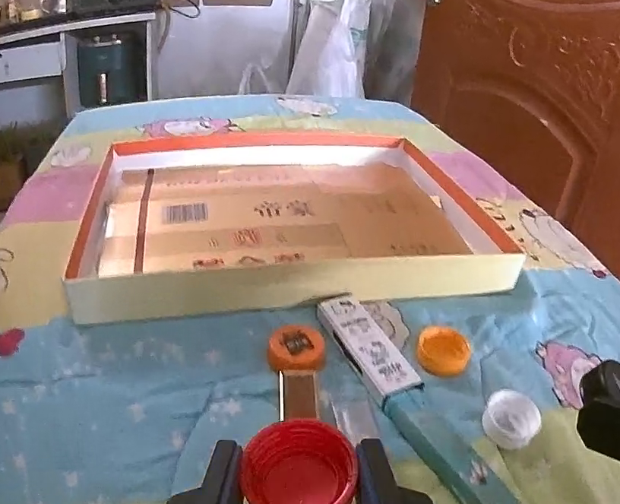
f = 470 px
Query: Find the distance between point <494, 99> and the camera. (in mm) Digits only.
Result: 892
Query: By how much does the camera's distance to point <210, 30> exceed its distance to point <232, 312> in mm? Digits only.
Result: 1672
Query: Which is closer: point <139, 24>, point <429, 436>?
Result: point <429, 436>
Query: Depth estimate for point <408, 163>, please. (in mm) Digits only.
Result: 470
